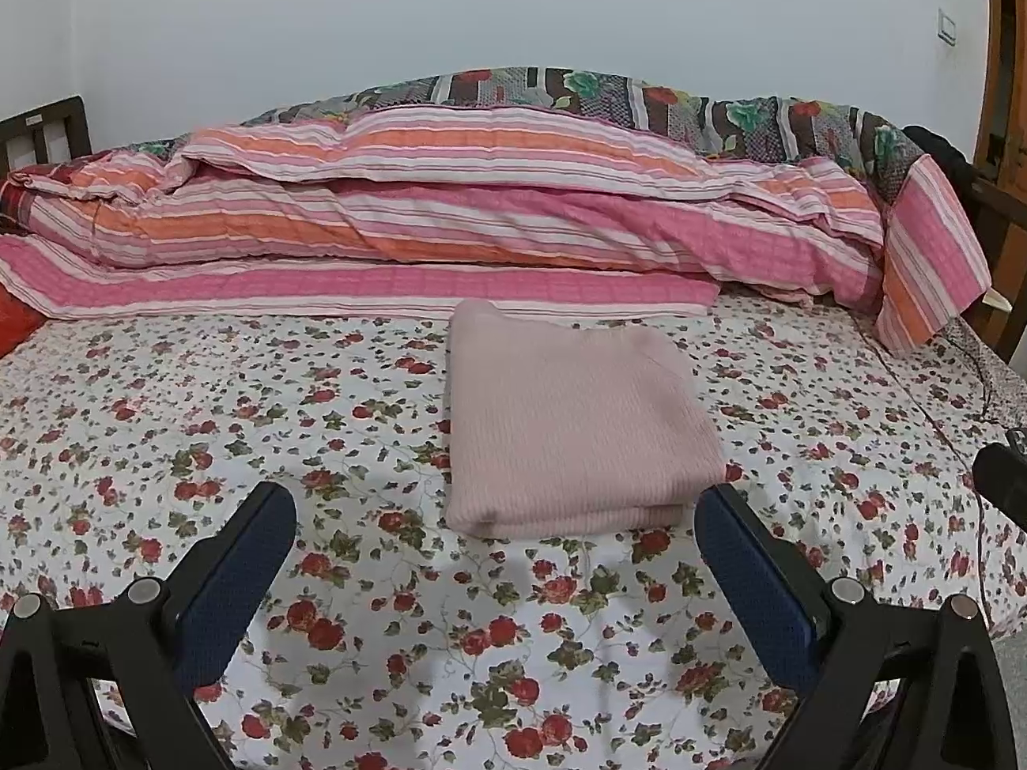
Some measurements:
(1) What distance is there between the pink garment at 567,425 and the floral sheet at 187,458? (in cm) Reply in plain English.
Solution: Going straight from the pink garment at 567,425 to the floral sheet at 187,458 covers 31.8 centimeters.
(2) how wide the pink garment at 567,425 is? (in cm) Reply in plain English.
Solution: Width-wise, the pink garment at 567,425 comes in at 19.8 centimeters.
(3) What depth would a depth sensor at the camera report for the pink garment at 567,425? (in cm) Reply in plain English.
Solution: By my estimate, the pink garment at 567,425 is 35.2 centimeters from the camera.
